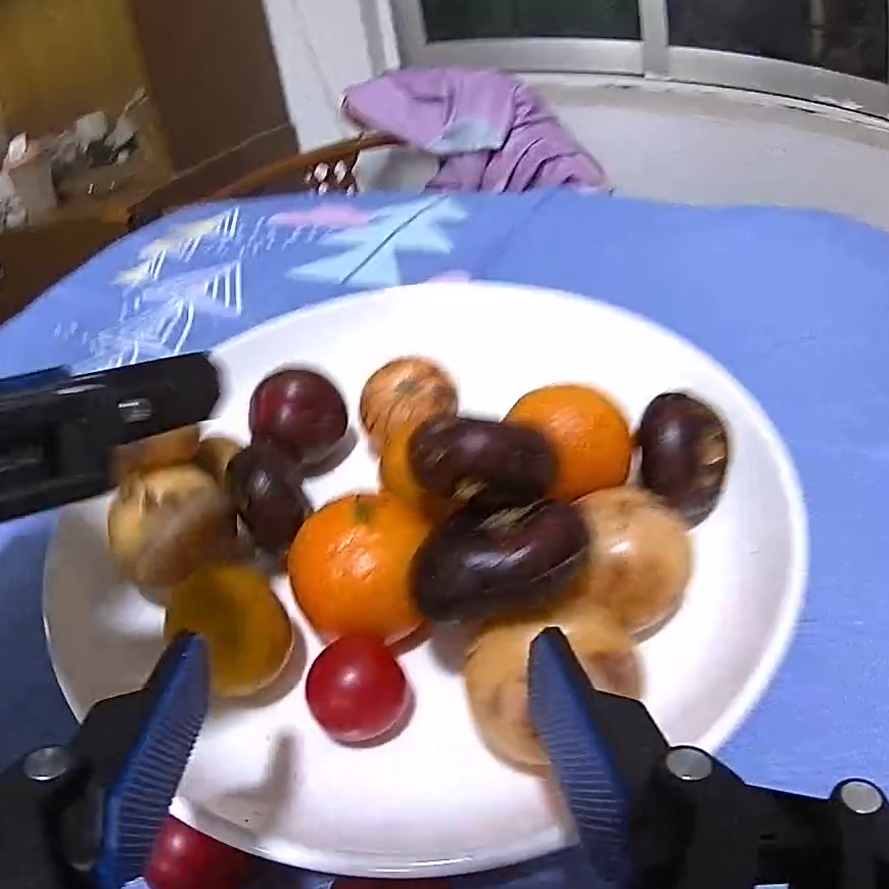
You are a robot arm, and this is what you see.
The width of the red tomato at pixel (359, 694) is 0.026 m.
